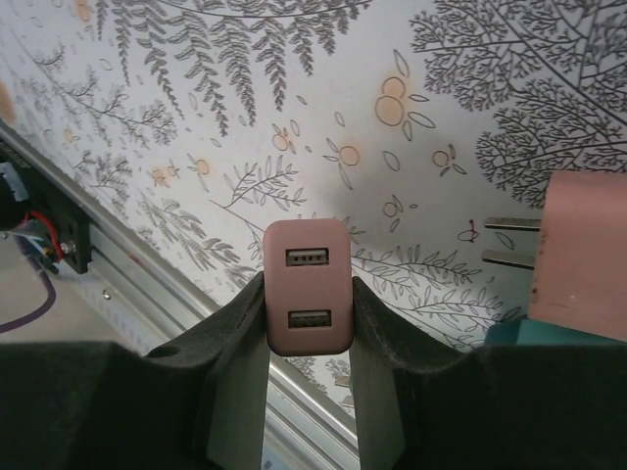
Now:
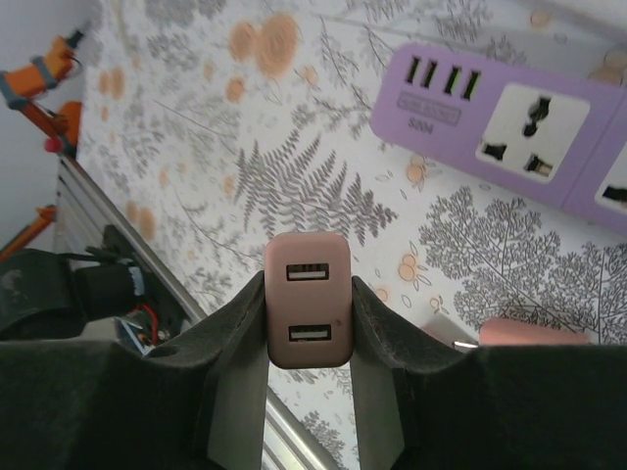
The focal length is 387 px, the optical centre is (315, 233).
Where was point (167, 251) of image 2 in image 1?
[38, 134]
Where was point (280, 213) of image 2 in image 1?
[170, 41]
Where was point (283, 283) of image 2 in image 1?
moved
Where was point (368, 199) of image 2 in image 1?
out of view
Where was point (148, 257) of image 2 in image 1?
[18, 146]
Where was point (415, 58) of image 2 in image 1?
out of view
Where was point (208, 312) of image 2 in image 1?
[113, 212]
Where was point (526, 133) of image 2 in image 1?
out of view
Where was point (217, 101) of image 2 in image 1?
out of view
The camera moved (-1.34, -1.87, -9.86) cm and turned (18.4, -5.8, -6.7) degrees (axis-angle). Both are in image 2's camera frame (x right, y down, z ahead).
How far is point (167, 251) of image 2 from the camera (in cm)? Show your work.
Match in image 1: (38, 134)
Lens distortion: small
Corrected for the turn = (38, 134) rotated by (-18.4, 5.8, 6.7) degrees = (108, 236)
Shift in x = 108 - 167 = -59 px
Pixels from centre = 108 - 315 = -207 px
Depth = (focal length · move right - pixels from centre · move ahead) / shift = (387 · (-1.34) - (-207) · (-9.86)) / (-59) = (-518.58 - 2041.02) / (-59) = -2559.6 / (-59) = 43.4 cm
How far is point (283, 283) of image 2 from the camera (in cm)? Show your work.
Match in image 1: it moved, so can't triangulate
Estimated depth ≈ 11.2 cm
